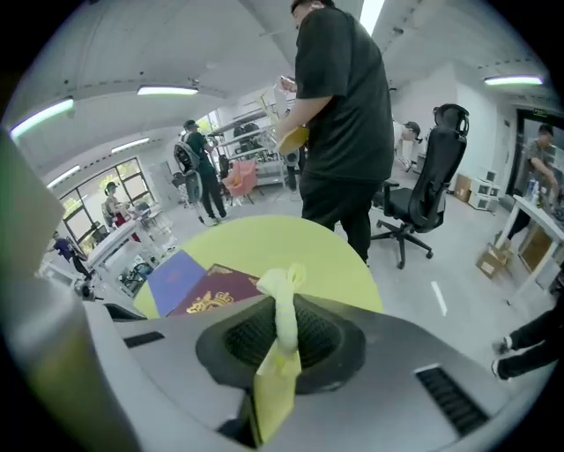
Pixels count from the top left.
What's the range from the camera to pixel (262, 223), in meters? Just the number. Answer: 0.449
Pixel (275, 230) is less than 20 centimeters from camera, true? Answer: No.
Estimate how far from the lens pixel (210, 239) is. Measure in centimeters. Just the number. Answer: 42.1
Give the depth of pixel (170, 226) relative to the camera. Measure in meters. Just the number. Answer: 2.926
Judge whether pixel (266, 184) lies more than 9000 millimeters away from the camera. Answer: No.
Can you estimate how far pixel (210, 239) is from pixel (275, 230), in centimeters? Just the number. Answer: 22.9
